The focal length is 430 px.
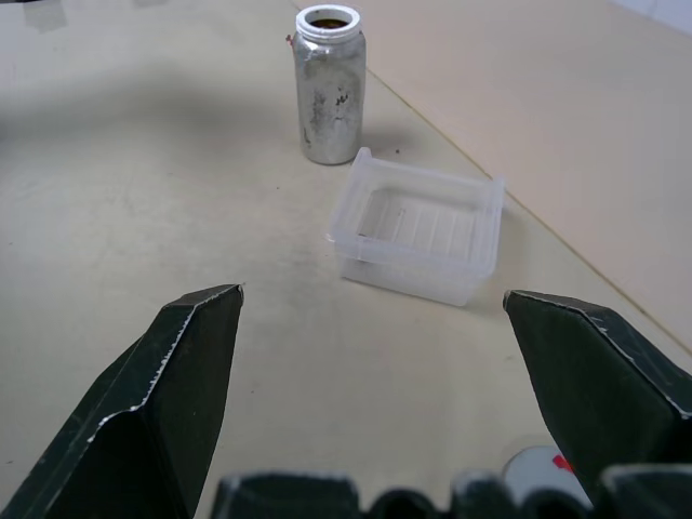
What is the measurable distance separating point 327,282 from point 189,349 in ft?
0.629

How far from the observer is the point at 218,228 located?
288mm

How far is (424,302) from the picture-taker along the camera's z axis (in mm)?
254

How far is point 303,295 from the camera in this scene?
254 mm

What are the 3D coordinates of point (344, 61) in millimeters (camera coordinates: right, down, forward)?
(2, -134, 287)

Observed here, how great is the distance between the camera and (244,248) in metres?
0.277

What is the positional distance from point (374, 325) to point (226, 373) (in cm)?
15.7

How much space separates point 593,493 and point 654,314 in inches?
8.75

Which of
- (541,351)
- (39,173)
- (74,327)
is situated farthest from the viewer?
(39,173)

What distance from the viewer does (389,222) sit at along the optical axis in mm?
291

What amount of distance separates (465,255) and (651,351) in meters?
0.206

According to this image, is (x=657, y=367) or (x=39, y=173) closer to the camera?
(x=657, y=367)

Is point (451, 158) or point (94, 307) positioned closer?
point (94, 307)

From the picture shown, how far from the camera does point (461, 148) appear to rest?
0.347m

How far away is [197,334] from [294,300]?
0.179m

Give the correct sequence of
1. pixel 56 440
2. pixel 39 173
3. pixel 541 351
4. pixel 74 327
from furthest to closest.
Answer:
pixel 39 173 > pixel 74 327 > pixel 541 351 > pixel 56 440

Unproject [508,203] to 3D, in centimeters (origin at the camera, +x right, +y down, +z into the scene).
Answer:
(12.3, -4.1, 31.4)

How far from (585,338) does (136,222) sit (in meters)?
0.286

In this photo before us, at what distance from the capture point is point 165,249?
275 mm

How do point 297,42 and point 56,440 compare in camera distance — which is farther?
point 297,42

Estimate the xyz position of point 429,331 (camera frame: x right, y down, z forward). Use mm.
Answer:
(50, 40, 239)

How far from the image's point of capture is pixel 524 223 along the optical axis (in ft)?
0.983

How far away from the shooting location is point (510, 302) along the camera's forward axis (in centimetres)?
10.1
